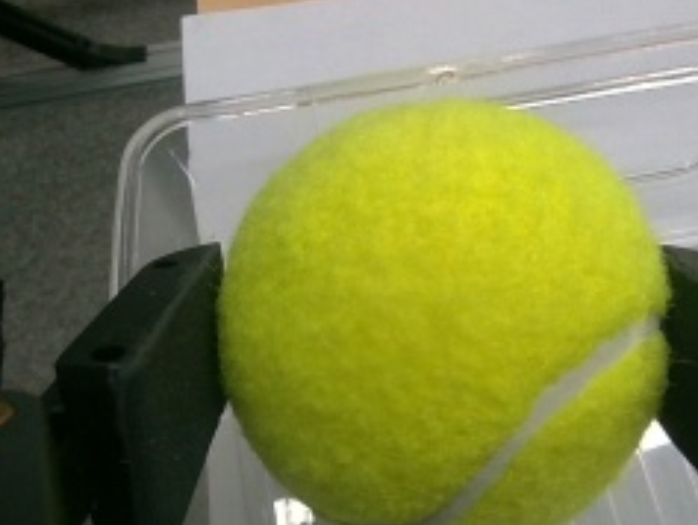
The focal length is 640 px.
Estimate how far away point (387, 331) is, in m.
0.082
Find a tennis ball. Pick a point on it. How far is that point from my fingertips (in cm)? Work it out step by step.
Where the fingertips would meet: at (422, 317), depth ~ 10.8 cm
Tennis ball: at (443, 287), depth ~ 8.1 cm
Ahead = object depth - fingertip depth = 8.1 - 10.8 = -2.7 cm
Right of the fingertips ~ 0.1 cm
Down from the fingertips ~ -0.3 cm
Distance = sqrt(ahead**2 + right**2 + down**2) = sqrt((-2.7)**2 + 0.1**2 + (-0.3)**2) = 2.7 cm
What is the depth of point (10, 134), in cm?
108.4
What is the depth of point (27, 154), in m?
1.066
